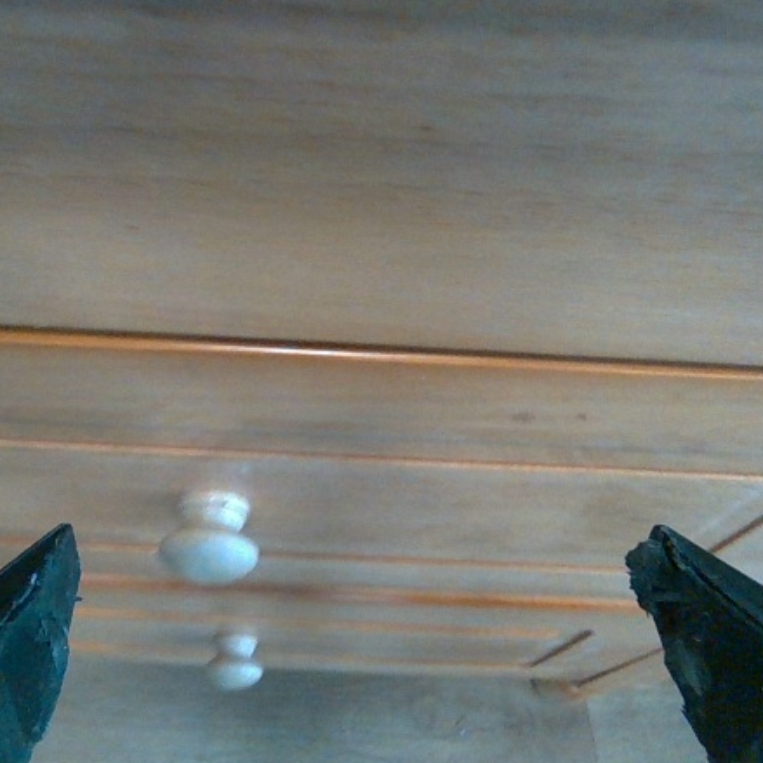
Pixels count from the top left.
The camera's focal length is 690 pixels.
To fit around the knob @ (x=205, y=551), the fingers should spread 0.8 in.
